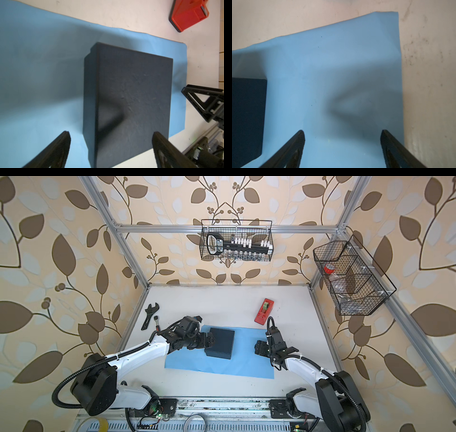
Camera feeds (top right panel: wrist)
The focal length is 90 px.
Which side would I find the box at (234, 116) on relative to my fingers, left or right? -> Left.
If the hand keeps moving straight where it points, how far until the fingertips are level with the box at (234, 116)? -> ~32 millimeters.
